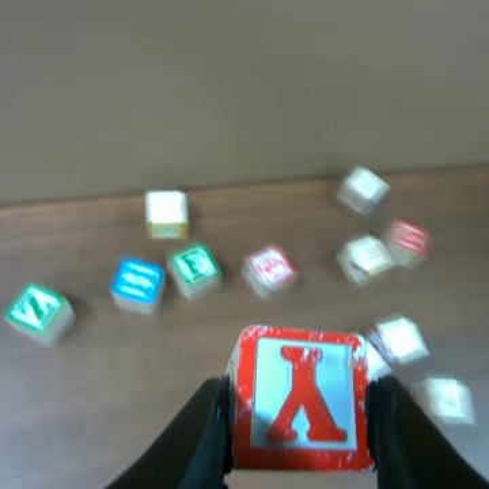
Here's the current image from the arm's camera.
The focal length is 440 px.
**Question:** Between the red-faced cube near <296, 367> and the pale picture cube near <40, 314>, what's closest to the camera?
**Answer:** red-faced cube

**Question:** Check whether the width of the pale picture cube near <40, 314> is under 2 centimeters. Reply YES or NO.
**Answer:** NO.

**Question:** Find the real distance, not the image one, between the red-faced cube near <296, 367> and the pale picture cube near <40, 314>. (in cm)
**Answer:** 28.6

